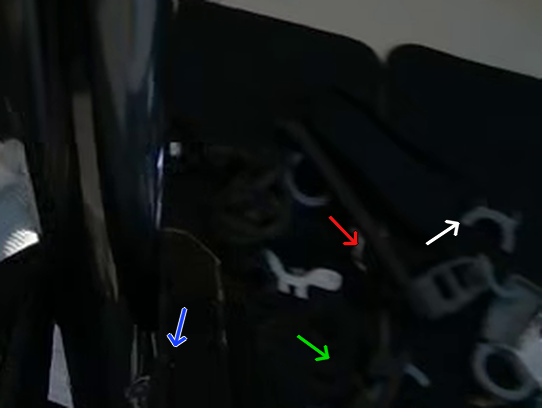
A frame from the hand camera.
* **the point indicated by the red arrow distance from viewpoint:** 0.752 m
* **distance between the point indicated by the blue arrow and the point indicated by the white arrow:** 0.751 m
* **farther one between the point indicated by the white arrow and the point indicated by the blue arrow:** the point indicated by the white arrow
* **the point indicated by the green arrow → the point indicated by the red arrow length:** 0.116 m
